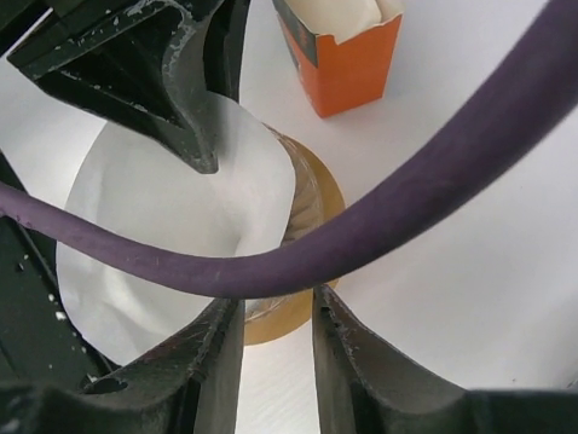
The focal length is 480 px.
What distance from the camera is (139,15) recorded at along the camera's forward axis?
11.2 cm

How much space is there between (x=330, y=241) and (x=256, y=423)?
0.353 m

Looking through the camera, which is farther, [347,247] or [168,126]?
[168,126]

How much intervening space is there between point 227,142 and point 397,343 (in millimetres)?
245

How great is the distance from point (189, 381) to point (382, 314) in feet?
1.048

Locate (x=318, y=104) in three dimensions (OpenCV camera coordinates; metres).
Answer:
(0.024, -0.090, 0.384)

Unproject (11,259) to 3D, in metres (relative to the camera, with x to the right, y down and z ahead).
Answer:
(-0.247, 0.038, 0.418)

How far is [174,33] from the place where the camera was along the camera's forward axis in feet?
0.383

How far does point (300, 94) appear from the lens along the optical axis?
413 mm

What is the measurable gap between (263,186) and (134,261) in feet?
0.357

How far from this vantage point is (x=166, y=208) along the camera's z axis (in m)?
0.209

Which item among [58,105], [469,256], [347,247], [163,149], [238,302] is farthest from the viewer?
[58,105]

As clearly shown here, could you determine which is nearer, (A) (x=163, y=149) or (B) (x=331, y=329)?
(B) (x=331, y=329)

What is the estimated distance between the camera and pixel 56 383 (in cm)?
39.5

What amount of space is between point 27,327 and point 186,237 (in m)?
0.279

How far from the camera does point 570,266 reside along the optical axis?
0.365 metres

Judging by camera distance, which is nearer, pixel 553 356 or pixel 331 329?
pixel 331 329

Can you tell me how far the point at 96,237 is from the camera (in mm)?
106

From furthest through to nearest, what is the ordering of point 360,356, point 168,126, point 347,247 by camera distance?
point 168,126 > point 360,356 > point 347,247

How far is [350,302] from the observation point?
381 millimetres

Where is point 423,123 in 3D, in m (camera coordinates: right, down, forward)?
(0.112, -0.077, 0.396)

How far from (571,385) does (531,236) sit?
0.375 ft

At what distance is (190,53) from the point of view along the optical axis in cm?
13.5
